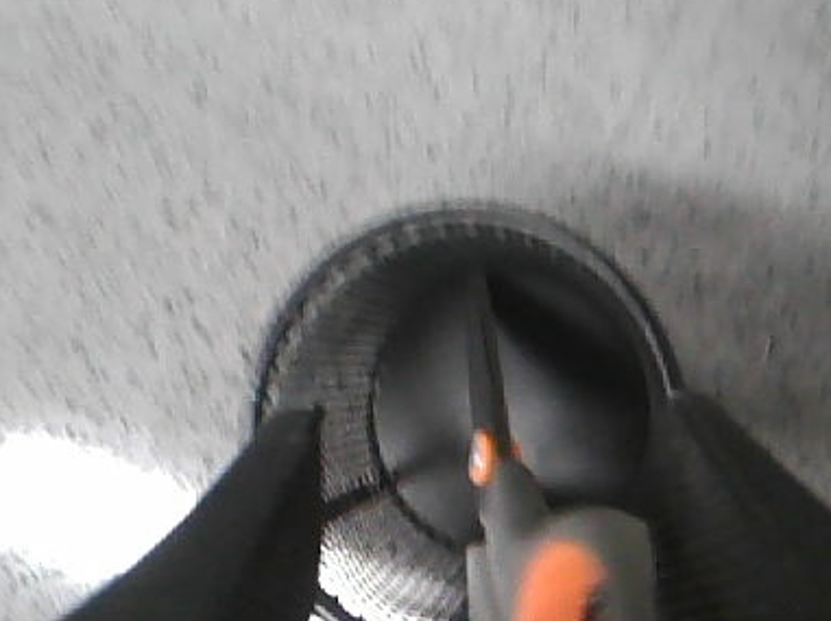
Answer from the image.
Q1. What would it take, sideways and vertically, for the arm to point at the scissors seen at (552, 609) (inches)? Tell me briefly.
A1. Approximately 0.2 in right and 0.2 in down.

